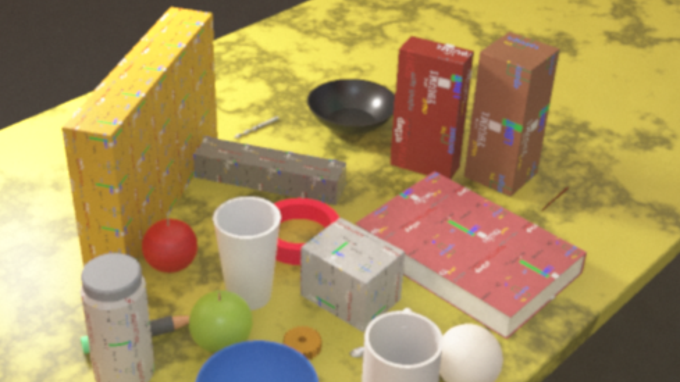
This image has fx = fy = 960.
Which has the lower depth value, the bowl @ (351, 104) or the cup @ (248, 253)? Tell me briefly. Of the bowl @ (351, 104) and the cup @ (248, 253), the camera is closer to the cup.
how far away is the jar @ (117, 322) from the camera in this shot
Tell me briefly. In this image, the depth of the jar @ (117, 322) is roughly 35.7 inches.
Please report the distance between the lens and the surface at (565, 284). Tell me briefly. In camera coordinates, the surface at (565, 284) has a depth of 44.2 inches.
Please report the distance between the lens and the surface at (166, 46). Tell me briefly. Looking through the camera, the surface at (166, 46) is about 45.3 inches away.
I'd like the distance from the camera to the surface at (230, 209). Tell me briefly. The surface at (230, 209) lies at roughly 41.3 inches from the camera.
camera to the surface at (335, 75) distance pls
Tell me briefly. Looking through the camera, the surface at (335, 75) is about 59.0 inches away.
